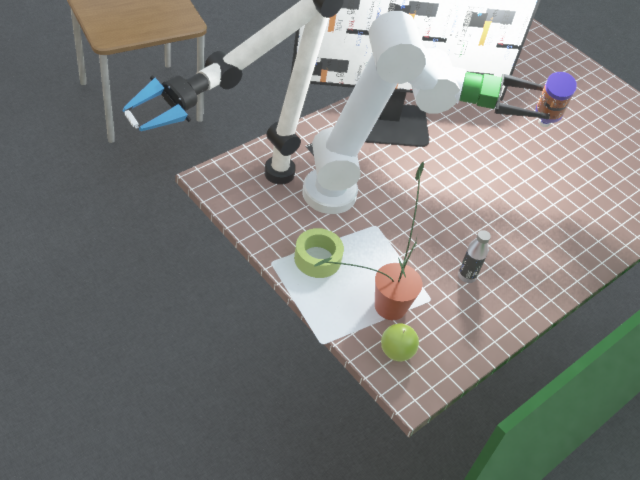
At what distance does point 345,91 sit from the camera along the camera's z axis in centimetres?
365.5

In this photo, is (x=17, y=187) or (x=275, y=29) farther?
(x=17, y=187)

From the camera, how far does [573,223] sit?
2141mm

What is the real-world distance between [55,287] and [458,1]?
165.9 cm

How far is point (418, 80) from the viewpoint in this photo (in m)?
1.85

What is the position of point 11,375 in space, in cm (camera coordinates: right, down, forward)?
(-97.2, 42.7, 255.3)

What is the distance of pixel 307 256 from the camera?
189.6cm

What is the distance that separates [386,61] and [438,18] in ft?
1.31

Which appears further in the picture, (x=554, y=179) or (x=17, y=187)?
(x=17, y=187)

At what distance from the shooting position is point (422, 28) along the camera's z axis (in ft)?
6.74

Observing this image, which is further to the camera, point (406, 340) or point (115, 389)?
point (115, 389)

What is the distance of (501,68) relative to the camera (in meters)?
2.15

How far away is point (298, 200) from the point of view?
2.08 metres

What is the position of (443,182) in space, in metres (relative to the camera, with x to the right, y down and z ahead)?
(0.332, -0.155, 2.182)

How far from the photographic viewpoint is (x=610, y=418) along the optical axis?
2.72 meters

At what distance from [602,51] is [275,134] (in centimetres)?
269.7

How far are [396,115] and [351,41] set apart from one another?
0.29 metres

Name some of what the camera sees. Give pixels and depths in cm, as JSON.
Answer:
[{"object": "bottle", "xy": [556, 97], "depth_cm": 185.4}]
